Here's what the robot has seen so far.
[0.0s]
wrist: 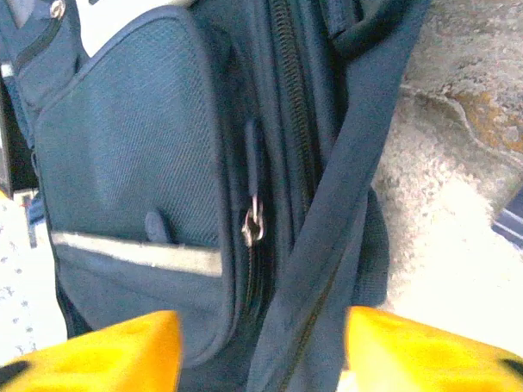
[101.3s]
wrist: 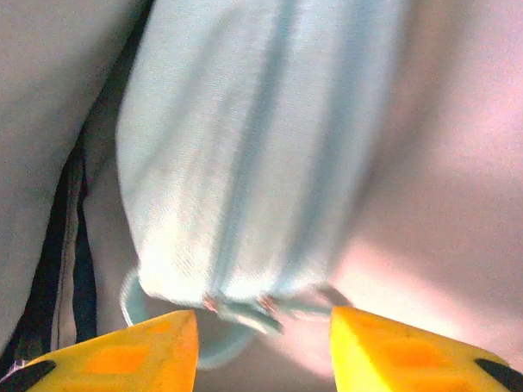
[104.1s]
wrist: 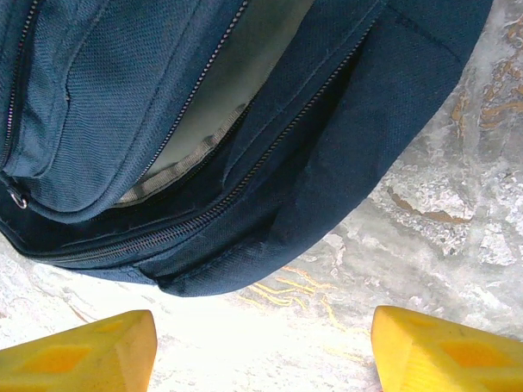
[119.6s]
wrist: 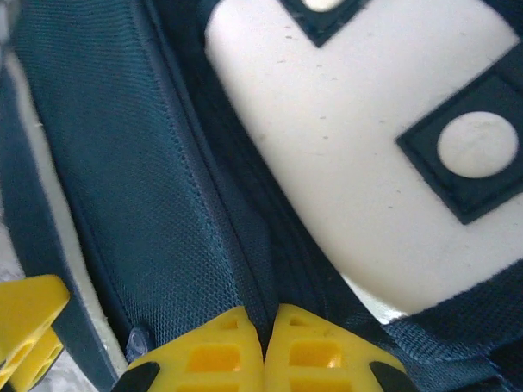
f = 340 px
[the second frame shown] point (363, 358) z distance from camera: 0.066 m
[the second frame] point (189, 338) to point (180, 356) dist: 0.008 m
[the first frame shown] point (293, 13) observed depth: 0.110 m
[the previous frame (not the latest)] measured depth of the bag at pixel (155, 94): 0.108 m
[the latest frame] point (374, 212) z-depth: 0.092 m
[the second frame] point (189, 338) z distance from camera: 0.086 m
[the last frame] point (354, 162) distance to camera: 0.094 m
